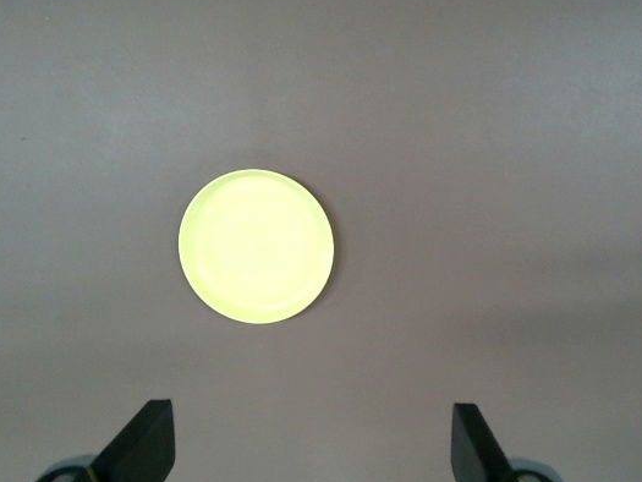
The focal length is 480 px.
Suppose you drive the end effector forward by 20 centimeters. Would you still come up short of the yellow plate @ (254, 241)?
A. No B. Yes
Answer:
B
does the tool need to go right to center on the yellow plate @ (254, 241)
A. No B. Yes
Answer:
A
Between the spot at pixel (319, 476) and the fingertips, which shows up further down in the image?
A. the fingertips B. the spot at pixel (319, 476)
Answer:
B
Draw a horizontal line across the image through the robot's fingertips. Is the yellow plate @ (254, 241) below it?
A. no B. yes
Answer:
A
